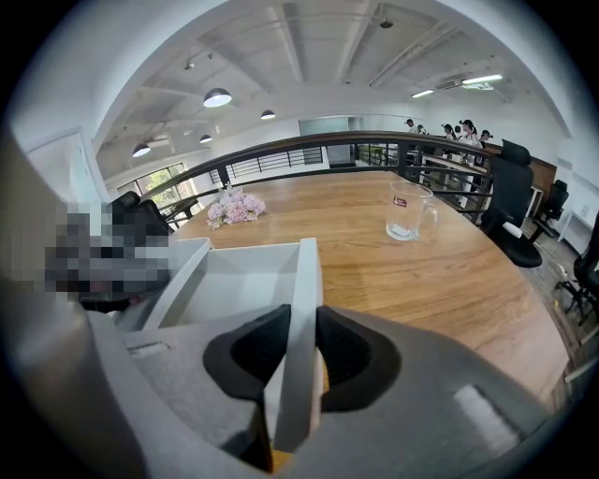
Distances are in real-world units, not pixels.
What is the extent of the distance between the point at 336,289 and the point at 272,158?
6606 mm

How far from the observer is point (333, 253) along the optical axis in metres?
0.253

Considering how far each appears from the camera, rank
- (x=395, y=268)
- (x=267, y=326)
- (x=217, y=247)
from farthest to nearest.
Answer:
1. (x=217, y=247)
2. (x=395, y=268)
3. (x=267, y=326)

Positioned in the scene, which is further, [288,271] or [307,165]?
[307,165]

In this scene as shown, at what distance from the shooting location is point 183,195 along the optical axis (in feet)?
15.012

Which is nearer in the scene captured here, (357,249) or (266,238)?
(357,249)

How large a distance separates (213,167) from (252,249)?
1074 millimetres

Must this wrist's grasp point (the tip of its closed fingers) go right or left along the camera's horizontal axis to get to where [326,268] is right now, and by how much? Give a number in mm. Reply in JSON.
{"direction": "right", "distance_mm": 45}

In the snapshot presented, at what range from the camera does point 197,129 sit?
402.2 cm

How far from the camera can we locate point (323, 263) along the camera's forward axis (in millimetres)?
237

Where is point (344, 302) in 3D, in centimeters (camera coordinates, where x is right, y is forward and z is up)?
(5.5, 17.3, -8.9)

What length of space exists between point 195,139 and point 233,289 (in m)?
7.015

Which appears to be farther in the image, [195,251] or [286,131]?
[286,131]

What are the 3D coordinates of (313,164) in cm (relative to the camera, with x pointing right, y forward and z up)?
(41.8, 552.6, 295.8)

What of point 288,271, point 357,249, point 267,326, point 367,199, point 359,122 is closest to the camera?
point 267,326

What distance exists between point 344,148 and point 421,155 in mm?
3833

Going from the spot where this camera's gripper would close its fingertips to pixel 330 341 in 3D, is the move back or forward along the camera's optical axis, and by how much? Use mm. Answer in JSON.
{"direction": "back", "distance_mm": 27}

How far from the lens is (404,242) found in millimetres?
245

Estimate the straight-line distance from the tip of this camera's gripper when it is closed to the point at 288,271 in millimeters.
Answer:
66

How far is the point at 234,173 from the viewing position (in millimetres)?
5633

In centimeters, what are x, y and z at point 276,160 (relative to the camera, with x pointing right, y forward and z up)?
(-114.7, 569.4, 325.6)

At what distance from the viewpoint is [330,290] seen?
0.192 meters

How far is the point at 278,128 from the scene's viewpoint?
4.918 m

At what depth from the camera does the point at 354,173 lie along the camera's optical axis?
2.419 ft

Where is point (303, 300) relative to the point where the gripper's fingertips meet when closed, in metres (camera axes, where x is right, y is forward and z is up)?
(0.008, 0.001, 0.000)

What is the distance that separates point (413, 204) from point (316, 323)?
0.771 feet

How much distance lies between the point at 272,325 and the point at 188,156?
7151 millimetres
